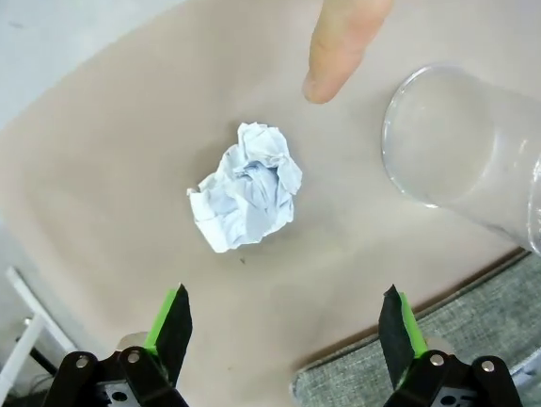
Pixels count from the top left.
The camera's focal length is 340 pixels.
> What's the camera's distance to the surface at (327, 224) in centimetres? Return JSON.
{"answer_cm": 19.9}
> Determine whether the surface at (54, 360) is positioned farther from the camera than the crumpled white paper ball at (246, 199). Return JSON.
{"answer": true}
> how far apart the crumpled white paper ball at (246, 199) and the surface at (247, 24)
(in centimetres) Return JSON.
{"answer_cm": 8.9}
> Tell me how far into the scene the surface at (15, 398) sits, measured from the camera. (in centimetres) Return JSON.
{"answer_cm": 123.2}
